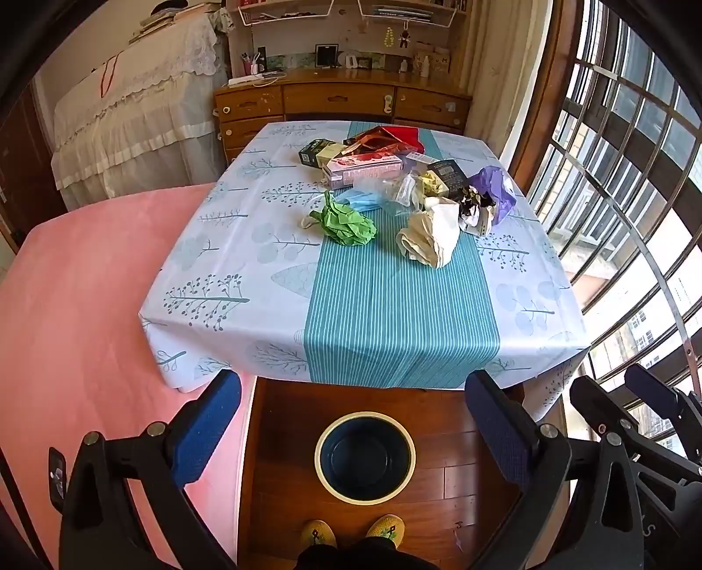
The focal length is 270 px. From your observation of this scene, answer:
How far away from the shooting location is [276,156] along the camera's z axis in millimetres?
524

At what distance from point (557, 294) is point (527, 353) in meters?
0.13

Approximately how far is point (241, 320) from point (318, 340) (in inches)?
3.70

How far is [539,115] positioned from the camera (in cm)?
65.6

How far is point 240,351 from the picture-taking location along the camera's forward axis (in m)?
0.32

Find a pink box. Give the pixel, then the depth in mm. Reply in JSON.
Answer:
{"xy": [364, 169], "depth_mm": 430}

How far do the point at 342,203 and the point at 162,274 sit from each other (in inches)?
11.70

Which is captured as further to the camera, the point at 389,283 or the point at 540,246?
the point at 540,246

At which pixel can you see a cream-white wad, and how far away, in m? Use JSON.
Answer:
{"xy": [432, 239], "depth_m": 0.310}

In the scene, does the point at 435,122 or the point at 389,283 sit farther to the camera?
the point at 435,122

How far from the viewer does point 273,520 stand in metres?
0.62

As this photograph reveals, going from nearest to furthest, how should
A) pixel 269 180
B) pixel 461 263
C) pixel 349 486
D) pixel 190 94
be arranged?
pixel 461 263
pixel 269 180
pixel 349 486
pixel 190 94

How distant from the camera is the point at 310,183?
1.500ft

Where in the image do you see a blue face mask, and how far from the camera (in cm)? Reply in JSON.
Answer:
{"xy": [367, 201], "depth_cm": 39.9}

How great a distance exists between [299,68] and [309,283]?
151.5 cm

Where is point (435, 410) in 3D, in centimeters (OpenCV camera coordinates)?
(29.9, 39.9, 85.6)

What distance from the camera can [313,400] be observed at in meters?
0.87

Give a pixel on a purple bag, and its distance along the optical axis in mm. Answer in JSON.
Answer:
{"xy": [498, 191], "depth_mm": 399}

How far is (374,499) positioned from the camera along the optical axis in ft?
1.66

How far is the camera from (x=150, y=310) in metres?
0.30

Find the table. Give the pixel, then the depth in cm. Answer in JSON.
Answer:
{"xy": [246, 281], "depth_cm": 32.8}

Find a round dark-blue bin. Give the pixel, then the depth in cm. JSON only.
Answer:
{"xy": [365, 458], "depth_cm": 76.3}

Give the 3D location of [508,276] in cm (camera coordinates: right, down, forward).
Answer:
(23.3, -3.0, 35.0)
